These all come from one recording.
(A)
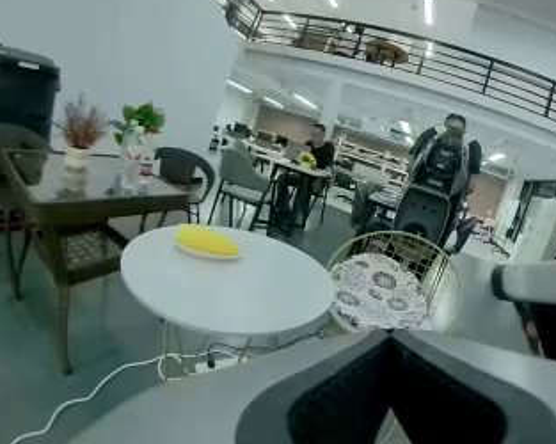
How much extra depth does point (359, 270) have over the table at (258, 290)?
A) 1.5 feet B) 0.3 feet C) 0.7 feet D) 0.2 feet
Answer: A
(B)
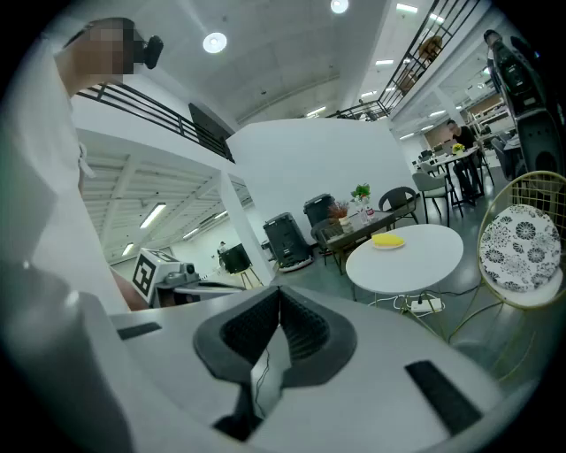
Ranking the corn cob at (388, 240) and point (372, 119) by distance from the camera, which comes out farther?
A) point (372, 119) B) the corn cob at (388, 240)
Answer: A
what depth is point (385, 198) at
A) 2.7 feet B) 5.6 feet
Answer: B
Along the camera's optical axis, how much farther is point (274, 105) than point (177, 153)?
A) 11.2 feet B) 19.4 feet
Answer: A
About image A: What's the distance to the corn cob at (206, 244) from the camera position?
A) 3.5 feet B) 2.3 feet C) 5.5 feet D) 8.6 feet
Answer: B
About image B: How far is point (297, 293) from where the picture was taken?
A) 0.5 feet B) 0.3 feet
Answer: B
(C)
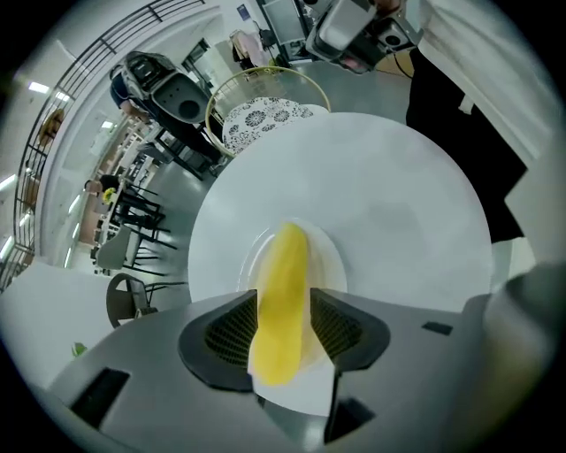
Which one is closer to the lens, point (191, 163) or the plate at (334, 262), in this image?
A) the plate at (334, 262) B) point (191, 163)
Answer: A
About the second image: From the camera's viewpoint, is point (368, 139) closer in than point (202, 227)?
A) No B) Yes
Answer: B
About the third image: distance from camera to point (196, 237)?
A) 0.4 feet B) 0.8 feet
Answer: B
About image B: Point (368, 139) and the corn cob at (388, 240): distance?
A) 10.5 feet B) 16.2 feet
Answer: A
